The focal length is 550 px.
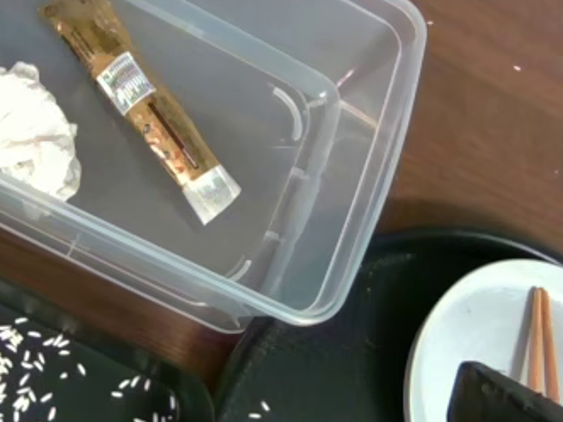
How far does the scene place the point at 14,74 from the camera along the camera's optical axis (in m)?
0.28

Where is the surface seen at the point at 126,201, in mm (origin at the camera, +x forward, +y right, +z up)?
(322, -93, 6)

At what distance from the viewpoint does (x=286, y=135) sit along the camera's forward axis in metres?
0.37

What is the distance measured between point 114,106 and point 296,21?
12.4 cm

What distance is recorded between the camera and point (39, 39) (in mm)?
329

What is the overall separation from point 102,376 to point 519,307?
0.904 feet

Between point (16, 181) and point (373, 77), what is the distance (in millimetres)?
211

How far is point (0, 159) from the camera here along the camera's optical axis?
26.1 centimetres

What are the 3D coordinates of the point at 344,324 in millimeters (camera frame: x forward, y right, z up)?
(355, 37, -70)

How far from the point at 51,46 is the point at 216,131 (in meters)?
0.12

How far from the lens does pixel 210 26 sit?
37.0 centimetres

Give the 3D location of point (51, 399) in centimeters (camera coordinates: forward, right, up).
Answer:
(28.1, -12.2, -10.1)

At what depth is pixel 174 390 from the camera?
0.992 feet

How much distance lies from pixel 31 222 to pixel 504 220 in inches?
12.83

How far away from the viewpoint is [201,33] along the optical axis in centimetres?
36.9

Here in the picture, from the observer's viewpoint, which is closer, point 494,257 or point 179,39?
point 179,39

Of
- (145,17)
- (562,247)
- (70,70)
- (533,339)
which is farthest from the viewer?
(562,247)

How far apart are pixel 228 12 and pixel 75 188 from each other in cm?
15.7

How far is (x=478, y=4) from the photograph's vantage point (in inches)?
18.97

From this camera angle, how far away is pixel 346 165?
316 millimetres

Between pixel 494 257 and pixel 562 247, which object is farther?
pixel 562 247

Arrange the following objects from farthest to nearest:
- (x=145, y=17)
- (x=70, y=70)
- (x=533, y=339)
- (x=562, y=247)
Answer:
(x=562, y=247) → (x=533, y=339) → (x=145, y=17) → (x=70, y=70)

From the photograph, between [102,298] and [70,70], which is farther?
[70,70]
